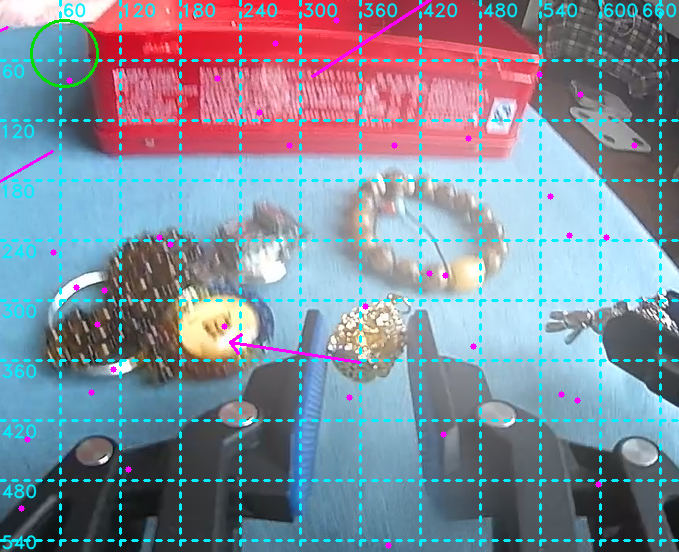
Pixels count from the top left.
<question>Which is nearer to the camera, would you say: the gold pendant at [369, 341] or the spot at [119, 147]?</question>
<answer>The gold pendant at [369, 341]</answer>
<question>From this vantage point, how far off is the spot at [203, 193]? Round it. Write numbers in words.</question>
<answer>Eight inches</answer>
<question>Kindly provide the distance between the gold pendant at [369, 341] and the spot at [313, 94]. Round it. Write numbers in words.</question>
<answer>Six inches</answer>
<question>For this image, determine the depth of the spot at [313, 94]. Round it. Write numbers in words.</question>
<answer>Nine inches</answer>
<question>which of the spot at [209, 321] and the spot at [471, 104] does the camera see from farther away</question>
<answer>The spot at [471, 104]</answer>
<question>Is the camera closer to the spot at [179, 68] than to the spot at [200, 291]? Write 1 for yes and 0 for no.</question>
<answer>0</answer>
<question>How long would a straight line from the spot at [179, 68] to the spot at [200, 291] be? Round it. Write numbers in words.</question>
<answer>Four inches</answer>
